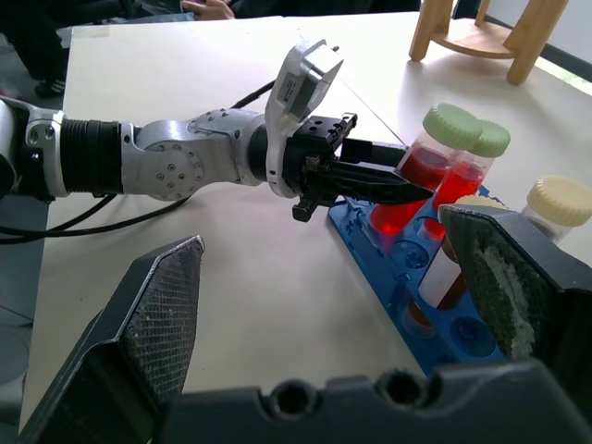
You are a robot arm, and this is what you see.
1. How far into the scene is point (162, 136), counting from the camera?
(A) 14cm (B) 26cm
(B)
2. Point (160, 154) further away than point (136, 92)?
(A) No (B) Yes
(A)
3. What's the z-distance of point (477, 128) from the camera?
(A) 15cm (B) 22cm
(B)
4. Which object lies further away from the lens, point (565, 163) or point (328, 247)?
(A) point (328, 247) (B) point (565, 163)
(B)
